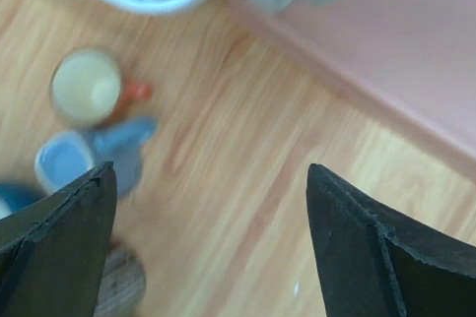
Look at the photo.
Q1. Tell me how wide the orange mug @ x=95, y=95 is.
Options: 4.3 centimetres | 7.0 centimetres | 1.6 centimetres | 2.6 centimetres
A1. 7.0 centimetres

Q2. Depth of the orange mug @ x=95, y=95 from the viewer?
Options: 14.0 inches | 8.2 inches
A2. 14.0 inches

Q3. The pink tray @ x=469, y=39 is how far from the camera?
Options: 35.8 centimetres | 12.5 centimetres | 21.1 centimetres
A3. 35.8 centimetres

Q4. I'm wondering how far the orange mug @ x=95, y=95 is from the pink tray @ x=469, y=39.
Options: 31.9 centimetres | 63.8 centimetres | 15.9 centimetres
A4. 31.9 centimetres

